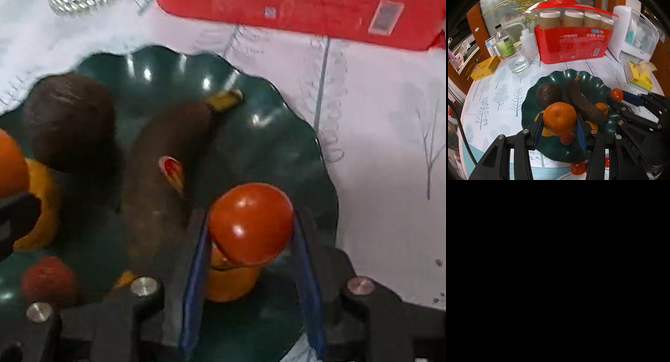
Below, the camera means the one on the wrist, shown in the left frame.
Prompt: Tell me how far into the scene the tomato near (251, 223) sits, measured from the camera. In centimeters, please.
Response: 10.9 cm

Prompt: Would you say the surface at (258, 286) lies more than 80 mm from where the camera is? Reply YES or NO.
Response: YES

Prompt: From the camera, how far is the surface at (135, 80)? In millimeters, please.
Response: 244 mm

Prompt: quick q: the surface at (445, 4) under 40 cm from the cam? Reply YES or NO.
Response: YES

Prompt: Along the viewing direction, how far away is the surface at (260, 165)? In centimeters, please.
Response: 21.8 cm

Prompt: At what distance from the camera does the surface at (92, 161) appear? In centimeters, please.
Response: 20.0 cm

